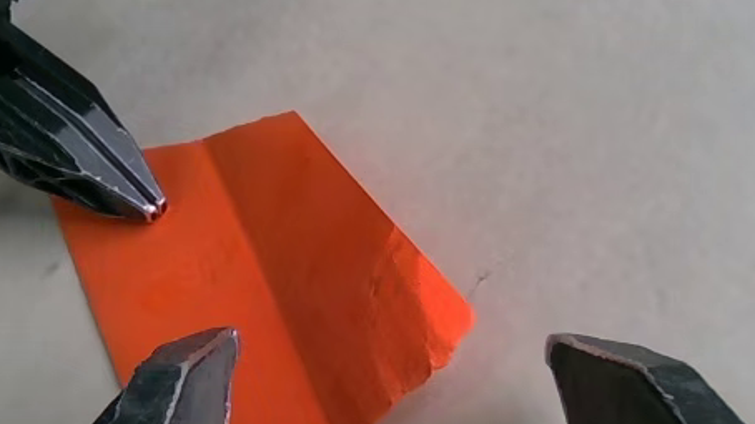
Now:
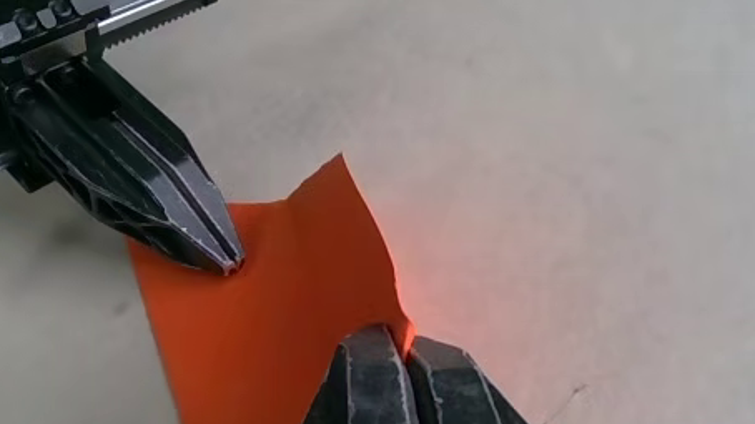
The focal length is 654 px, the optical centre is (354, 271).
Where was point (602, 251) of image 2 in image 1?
[503, 140]
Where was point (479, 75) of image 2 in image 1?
out of view
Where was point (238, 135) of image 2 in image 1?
[151, 80]
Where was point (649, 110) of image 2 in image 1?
out of view
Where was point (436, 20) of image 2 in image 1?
out of view
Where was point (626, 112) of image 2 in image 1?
out of view
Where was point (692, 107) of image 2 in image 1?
out of view
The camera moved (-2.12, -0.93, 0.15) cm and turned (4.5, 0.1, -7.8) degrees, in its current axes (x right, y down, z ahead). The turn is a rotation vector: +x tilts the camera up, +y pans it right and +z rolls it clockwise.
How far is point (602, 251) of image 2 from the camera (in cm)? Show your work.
Same point in image 1: (503, 140)
Lens distortion: small
Without the rotation = (503, 140) rotated by (-4.5, -0.1, 7.8) degrees = (513, 214)
Shift in x = 513 - 602 = -89 px
Pixels from centre = 513 - 354 = 159 px
Depth = (focal length * move right - pixels from centre * move ahead) / shift = (654 * (-2.12) - 159 * 0.15) / (-89) = (-1386.48 - 23.85) / (-89) = -1410.33 / (-89) = 15.8 cm
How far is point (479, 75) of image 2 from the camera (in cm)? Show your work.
Same point in image 1: out of view, so can't triangulate
Estimated depth ≈ 20.5 cm
